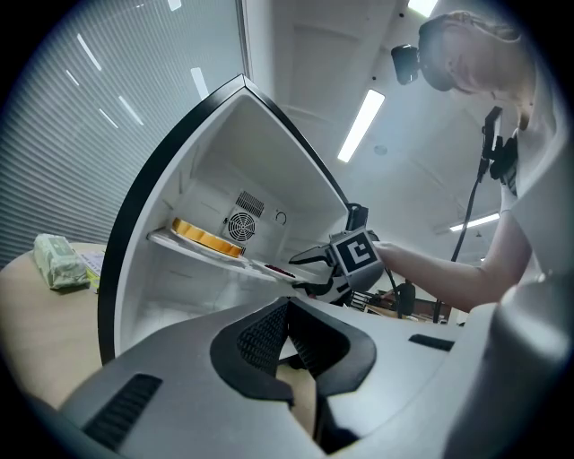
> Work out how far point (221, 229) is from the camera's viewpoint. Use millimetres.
approx. 342 millimetres
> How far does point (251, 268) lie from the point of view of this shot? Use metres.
approx. 0.242 metres
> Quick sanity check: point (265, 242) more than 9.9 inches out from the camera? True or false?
true
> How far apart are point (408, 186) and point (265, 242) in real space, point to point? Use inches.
approx. 141.0 inches
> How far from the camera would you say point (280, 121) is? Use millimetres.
approx. 187 millimetres
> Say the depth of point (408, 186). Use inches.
approx. 94.1 inches
